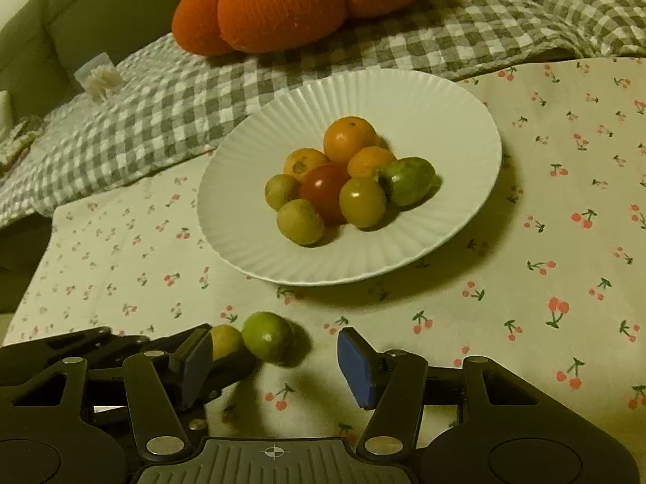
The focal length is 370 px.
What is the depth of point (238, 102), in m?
0.357
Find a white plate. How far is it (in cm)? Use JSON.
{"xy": [450, 112], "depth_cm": 22.9}
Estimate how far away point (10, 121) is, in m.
0.950
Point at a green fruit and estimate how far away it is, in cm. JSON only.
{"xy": [268, 338], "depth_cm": 19.4}
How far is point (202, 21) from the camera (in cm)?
33.3
